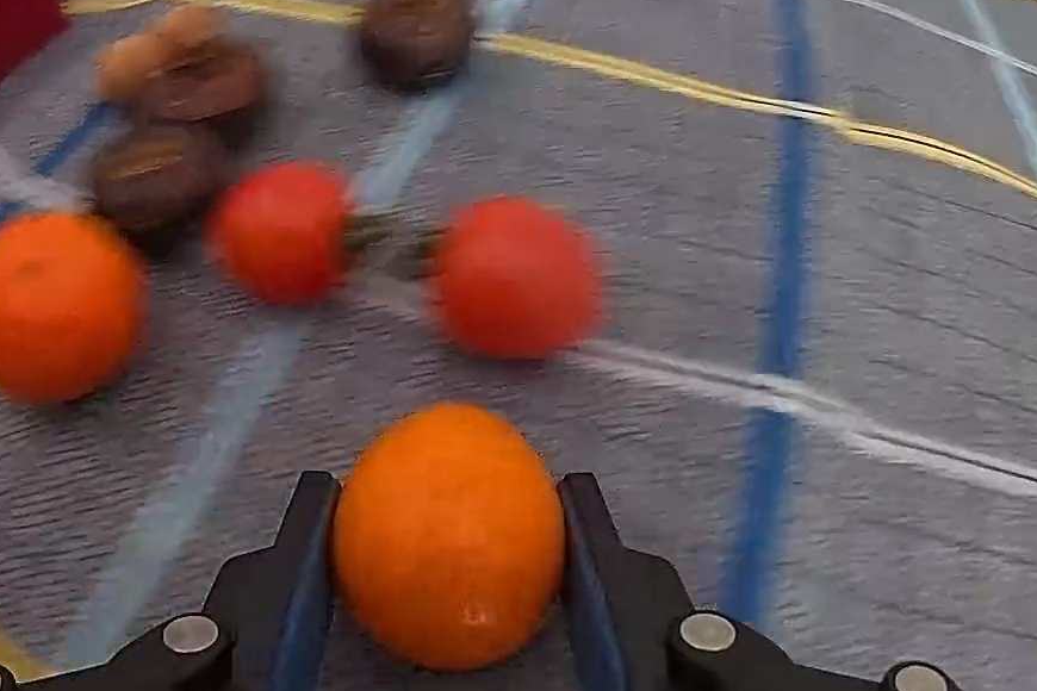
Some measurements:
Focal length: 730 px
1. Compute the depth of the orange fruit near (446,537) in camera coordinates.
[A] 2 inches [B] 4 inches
[B]
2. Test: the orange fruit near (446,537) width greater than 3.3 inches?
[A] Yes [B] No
[B]
